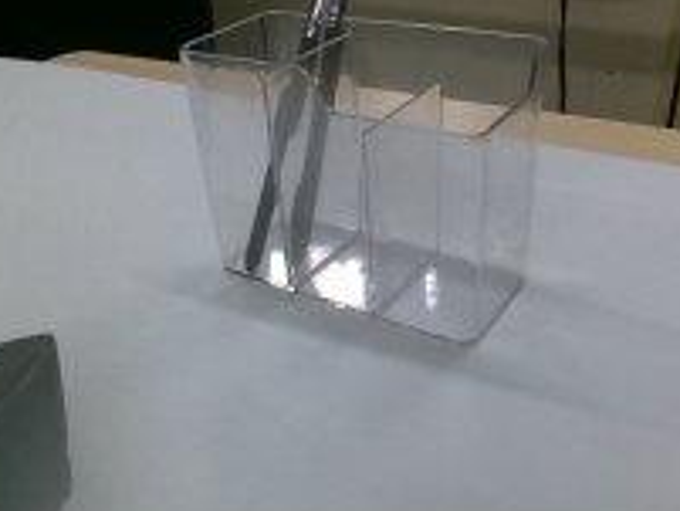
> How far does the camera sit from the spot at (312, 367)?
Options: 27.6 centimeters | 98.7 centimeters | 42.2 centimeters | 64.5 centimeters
27.6 centimeters
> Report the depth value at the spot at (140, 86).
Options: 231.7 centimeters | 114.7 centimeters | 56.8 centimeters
56.8 centimeters
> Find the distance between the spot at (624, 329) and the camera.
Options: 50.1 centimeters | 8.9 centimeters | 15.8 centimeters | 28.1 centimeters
28.1 centimeters
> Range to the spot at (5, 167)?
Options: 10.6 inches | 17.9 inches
17.9 inches
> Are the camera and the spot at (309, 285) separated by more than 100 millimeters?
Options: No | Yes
Yes
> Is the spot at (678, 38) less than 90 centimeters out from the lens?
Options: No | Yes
No
